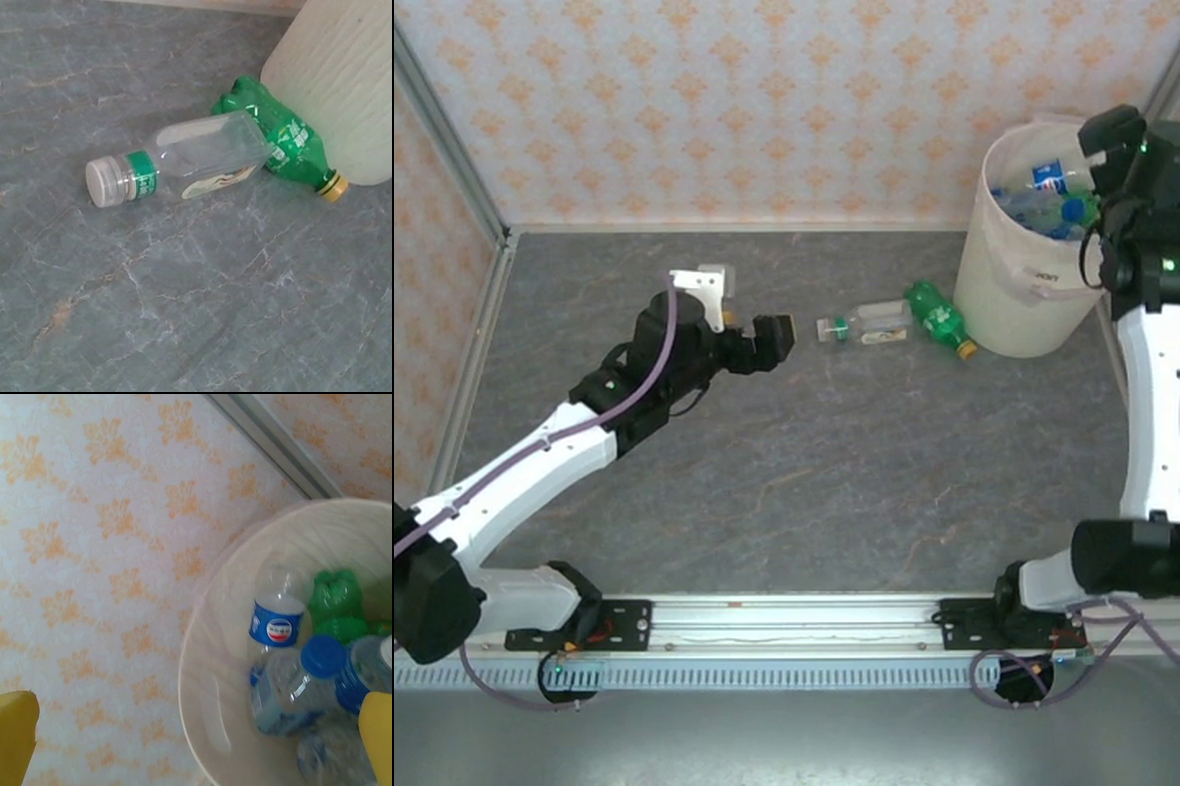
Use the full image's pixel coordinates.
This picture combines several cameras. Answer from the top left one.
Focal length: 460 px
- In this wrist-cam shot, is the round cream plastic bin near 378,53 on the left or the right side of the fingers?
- Right
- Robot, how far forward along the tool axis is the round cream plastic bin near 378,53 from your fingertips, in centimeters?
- 34.7 centimeters
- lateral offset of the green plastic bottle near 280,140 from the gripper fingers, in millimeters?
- 88 millimeters to the right
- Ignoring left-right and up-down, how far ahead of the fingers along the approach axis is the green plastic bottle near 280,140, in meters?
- 0.344 meters
